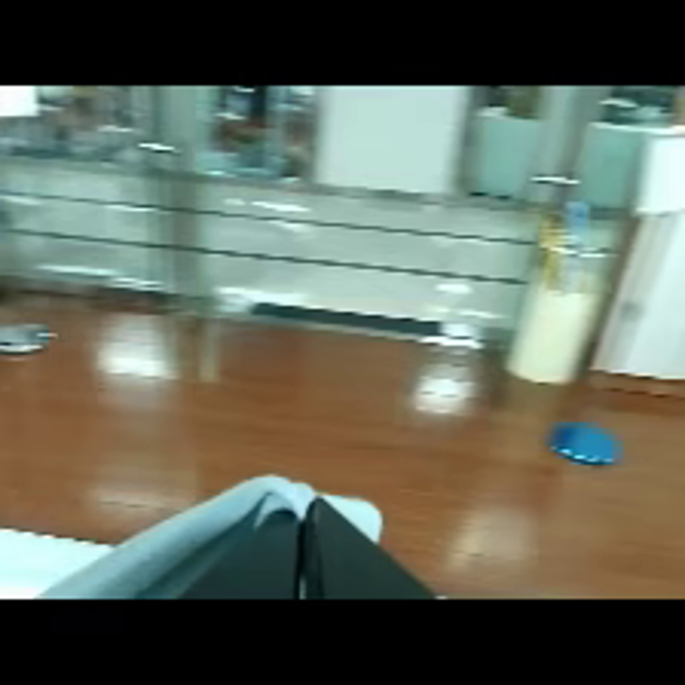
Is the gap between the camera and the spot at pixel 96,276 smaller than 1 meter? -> No.
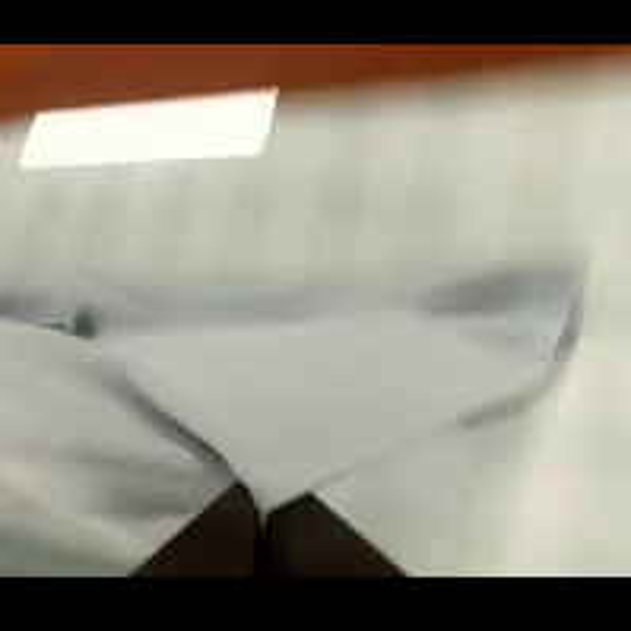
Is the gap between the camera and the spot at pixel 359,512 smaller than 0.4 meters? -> No.
